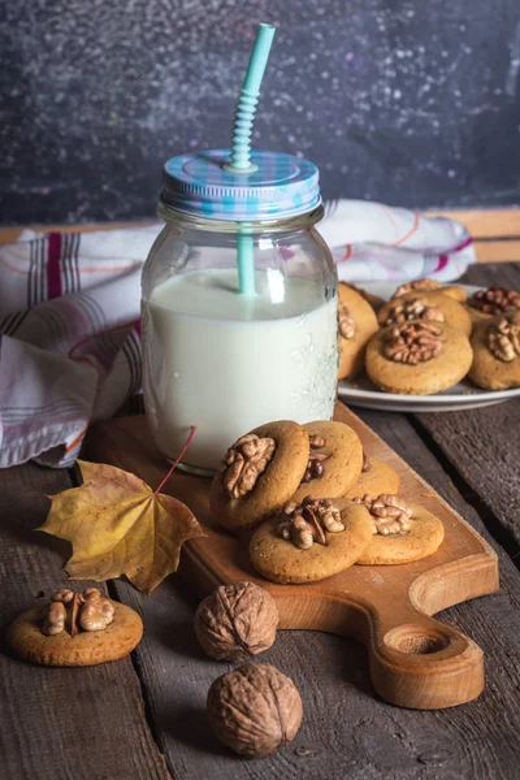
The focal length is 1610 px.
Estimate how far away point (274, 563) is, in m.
0.666
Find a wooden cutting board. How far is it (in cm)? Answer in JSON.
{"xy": [355, 592], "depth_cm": 67.0}
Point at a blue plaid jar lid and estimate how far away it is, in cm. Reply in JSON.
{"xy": [241, 189], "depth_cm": 70.8}
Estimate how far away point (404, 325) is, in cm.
85.5
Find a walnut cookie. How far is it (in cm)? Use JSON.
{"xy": [76, 631], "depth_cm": 64.9}
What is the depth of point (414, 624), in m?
0.652
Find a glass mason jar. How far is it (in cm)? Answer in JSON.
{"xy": [235, 330], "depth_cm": 73.5}
